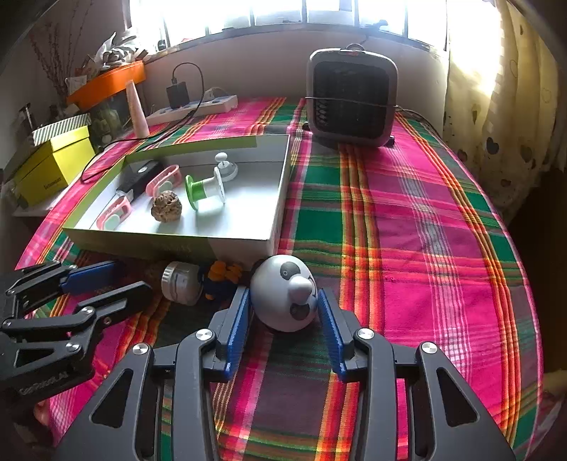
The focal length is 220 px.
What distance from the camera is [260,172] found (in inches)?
8.85

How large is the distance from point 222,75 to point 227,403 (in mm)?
682

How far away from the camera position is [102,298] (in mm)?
87

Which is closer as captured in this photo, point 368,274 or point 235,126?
point 368,274

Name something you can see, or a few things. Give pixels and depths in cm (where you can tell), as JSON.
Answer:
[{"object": "walnut", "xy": [166, 206], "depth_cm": 16.7}, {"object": "green-and-white spool", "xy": [205, 187], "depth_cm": 17.8}, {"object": "white panda-faced egg toy", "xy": [283, 292], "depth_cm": 10.7}, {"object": "yellow box", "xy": [53, 163]}, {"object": "small white jar", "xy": [180, 283], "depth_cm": 11.8}, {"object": "grey fan heater", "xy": [350, 95], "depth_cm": 21.2}]

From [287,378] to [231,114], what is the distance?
460mm

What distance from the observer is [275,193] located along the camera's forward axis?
0.200 m

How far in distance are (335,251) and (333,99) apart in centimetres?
19.4

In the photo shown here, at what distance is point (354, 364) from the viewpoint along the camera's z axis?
0.067 metres

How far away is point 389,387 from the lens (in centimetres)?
4.9

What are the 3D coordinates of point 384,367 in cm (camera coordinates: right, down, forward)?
(3.5, 4.3, 5.8)

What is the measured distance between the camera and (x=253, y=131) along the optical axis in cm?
30.9

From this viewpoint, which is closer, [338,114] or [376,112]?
[376,112]

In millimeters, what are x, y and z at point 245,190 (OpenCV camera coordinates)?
(-36, -46, 206)

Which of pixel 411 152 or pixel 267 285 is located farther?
pixel 411 152

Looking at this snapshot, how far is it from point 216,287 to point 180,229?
0.275 ft

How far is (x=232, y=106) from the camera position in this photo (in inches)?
16.85

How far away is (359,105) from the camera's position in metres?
0.217
